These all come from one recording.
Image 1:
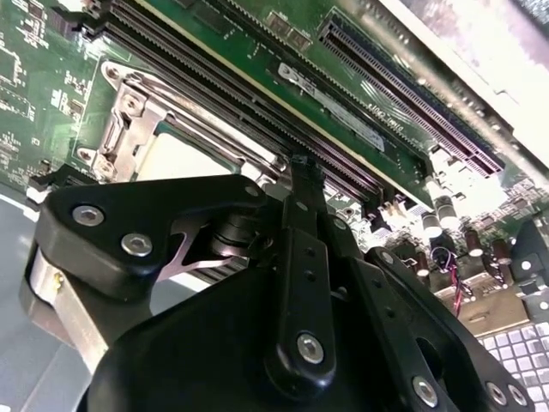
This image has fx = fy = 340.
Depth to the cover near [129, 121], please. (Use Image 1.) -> Its depth is about 6.1 inches.
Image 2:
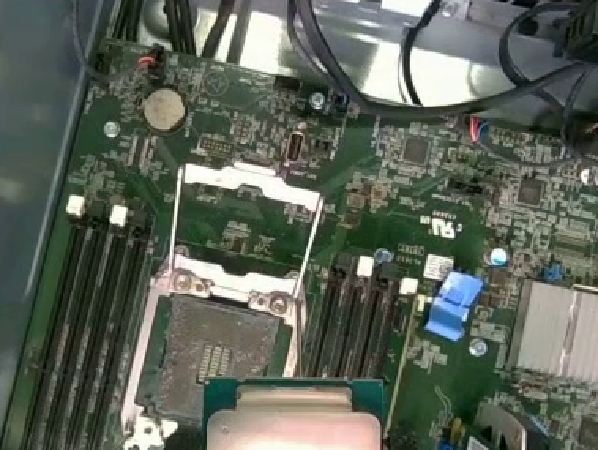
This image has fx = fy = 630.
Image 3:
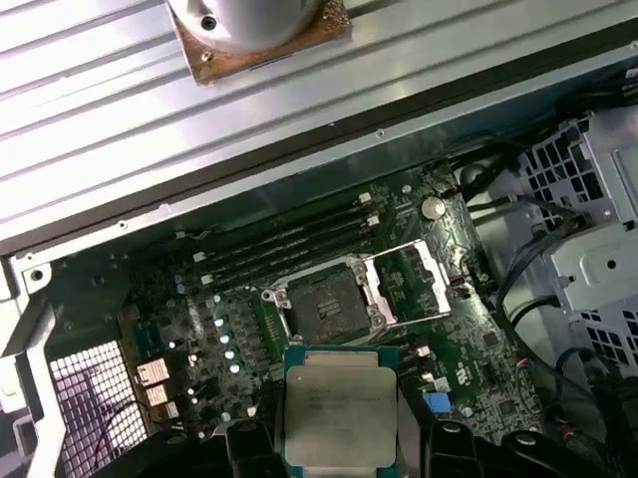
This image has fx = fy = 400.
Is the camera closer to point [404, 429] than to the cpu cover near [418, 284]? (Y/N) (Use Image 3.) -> Y
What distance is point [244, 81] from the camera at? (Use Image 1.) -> Close to 5.1 inches.
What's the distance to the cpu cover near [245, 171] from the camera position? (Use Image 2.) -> Close to 11.8 inches.
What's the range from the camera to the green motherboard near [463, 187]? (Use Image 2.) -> Maybe 11.8 inches.
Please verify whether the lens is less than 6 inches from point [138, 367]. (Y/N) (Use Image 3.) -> N
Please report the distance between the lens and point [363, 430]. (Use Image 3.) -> 5.9 inches or so.
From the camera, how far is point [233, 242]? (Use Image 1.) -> Estimated at 4.3 inches.
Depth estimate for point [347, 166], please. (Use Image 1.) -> 5.9 inches.
